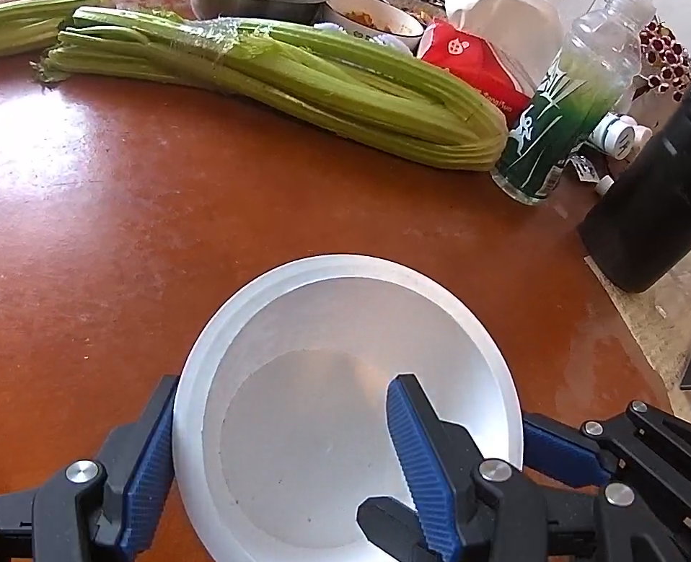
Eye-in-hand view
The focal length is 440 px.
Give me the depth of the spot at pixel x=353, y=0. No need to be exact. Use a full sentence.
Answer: The camera's distance to the spot at pixel x=353, y=0 comes out to 44 cm.
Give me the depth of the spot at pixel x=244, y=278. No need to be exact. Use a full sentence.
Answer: The spot at pixel x=244, y=278 sits 24 cm from the camera.
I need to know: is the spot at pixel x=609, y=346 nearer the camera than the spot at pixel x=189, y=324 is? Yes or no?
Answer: No
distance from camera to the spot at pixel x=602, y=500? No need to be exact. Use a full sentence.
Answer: The photo places the spot at pixel x=602, y=500 at a depth of 7 cm.
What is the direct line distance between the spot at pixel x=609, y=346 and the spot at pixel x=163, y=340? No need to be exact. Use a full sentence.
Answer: The real-world distance between the spot at pixel x=609, y=346 and the spot at pixel x=163, y=340 is approximately 33 cm.
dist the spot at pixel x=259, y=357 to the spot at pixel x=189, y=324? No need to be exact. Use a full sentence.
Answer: Going straight from the spot at pixel x=259, y=357 to the spot at pixel x=189, y=324 covers 9 cm.
